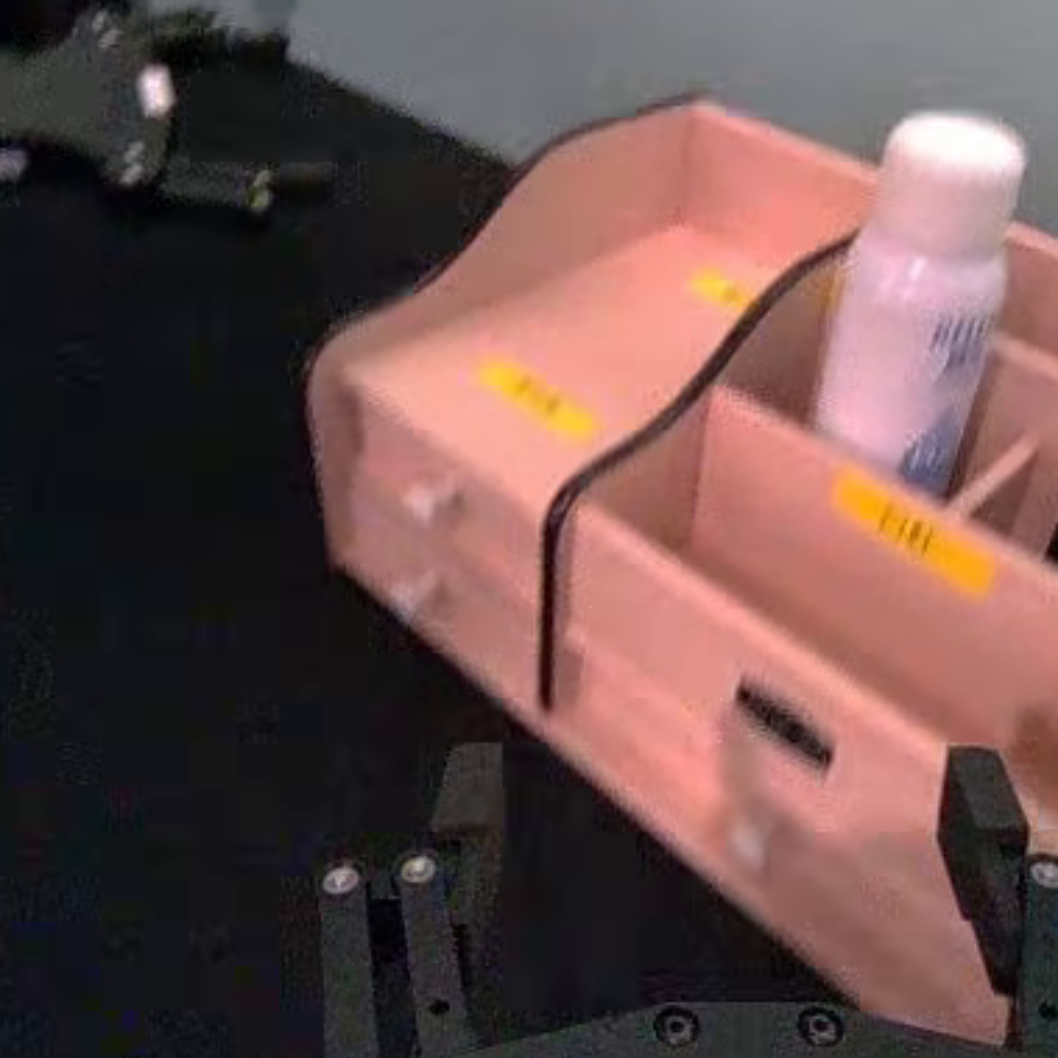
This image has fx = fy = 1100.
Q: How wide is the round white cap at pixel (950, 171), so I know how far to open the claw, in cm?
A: 3.3 cm
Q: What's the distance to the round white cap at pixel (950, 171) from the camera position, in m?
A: 0.268 m
